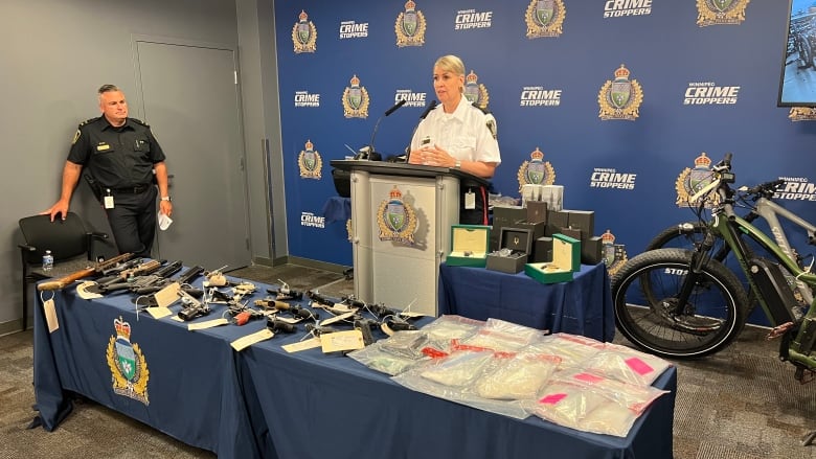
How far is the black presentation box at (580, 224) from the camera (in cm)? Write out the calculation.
Endpoints: (583, 210), (583, 240)
True size ≈ 14.7 cm
Size in the image = 240 − 210 = 30 px
Focal length ≈ 590 px
Distance = focal length × true size ÷ size in the image = 590 × 14.7 ÷ 30 = 289.1 cm
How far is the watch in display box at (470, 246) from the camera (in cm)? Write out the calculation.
Endpoints: (446, 264), (490, 226)
True size ≈ 28.5 cm
Size in the image = √((490 − 446)² + (264 − 226)²) = 58 px
Distance = focal length × true size ÷ size in the image = 590 × 28.5 ÷ 58 = 289.9 cm
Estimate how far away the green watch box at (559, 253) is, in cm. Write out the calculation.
Endpoints: (525, 266), (580, 265)
True size ≈ 25.1 cm
Size in the image = √((580 − 525)² + (266 − 265)²) = 55 px
Distance = focal length × true size ÷ size in the image = 590 × 25.1 ÷ 55 = 269.3 cm
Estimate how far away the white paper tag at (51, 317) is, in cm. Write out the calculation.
Endpoints: (47, 299), (54, 332)
True size ≈ 16.1 cm
Size in the image = √((54 − 47)² + (332 − 299)²) = 34 px
Distance = focal length × true size ÷ size in the image = 590 × 16.1 ÷ 34 = 279.4 cm
